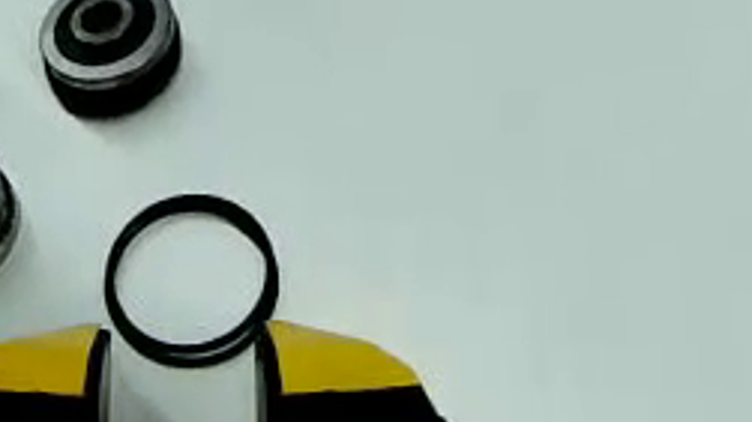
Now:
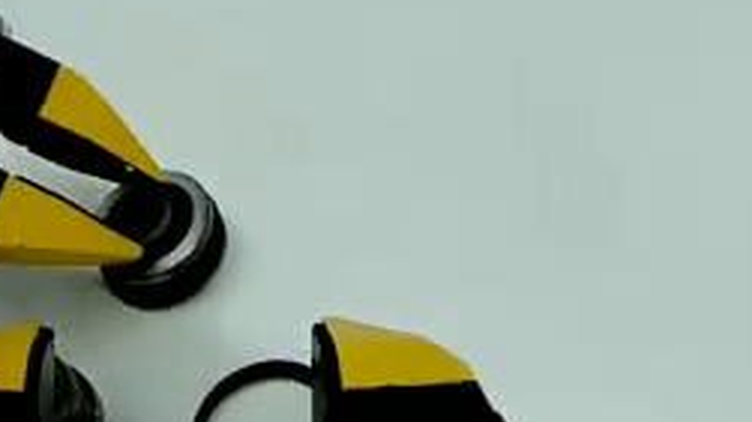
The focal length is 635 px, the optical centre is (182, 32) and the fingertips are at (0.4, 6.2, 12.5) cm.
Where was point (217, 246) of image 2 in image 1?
[170, 64]
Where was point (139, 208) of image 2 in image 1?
[97, 7]
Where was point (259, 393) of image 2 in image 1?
[188, 226]
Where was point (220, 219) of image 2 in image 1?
[178, 38]
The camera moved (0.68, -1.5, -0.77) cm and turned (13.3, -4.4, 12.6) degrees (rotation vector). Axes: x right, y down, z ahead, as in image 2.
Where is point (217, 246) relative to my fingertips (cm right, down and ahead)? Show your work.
In image 1: (170, 64)
Lens distortion: too large to triangulate
Depth ≈ 19.1 cm
Right of the camera ≈ 1.1 cm
Down from the camera ≈ 6.7 cm
Offset = (right, down, depth) - fingertips = (1.1, 6.7, 19.1) - (0.4, 6.2, 12.5) = (0.7, 0.5, 6.6) cm
Is that point where the fingertips would close? no
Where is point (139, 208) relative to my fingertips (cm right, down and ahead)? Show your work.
In image 1: (97, 7)
Lens distortion: too large to triangulate
Depth ≈ 19.7 cm
Right of the camera ≈ -1.4 cm
Down from the camera ≈ 5.6 cm
Offset = (right, down, depth) - fingertips = (-1.4, 5.6, 19.7) - (0.4, 6.2, 12.5) = (-1.8, -0.6, 7.2) cm
Is that point where the fingertips would close? no
